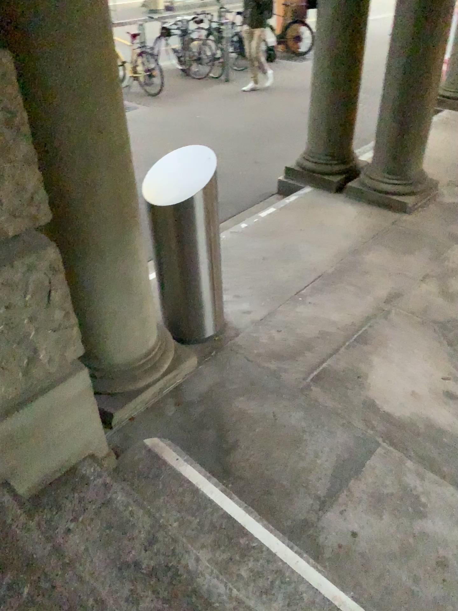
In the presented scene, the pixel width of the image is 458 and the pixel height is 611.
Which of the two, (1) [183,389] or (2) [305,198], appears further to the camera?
(2) [305,198]

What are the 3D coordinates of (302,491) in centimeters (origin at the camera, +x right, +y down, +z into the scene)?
(32, 82, 216)

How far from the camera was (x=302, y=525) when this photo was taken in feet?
6.69

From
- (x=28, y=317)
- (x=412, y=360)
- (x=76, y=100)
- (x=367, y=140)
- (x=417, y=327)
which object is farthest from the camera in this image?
(x=367, y=140)

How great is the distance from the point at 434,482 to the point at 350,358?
817 millimetres

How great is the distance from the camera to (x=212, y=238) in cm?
266

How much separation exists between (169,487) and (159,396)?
65 cm

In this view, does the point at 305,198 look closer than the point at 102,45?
No

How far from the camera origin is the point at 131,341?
8.01 ft

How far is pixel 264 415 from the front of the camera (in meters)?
2.51

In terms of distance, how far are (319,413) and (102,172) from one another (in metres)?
1.53

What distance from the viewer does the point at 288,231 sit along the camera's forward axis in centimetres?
403

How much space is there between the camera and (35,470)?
178cm

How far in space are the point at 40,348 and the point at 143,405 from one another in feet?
3.38

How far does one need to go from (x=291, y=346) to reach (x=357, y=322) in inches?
18.7

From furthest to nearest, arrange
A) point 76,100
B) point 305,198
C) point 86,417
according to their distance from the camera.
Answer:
point 305,198 → point 86,417 → point 76,100

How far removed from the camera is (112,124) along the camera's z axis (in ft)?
6.23

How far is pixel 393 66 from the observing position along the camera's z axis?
12.6 ft

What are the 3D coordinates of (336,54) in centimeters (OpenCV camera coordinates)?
(88, -199, 412)

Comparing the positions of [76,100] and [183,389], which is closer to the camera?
[76,100]

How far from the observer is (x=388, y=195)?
14.0 feet

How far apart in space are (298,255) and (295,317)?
75 cm

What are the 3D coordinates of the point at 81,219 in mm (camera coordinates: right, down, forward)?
(-585, -316, 2014)
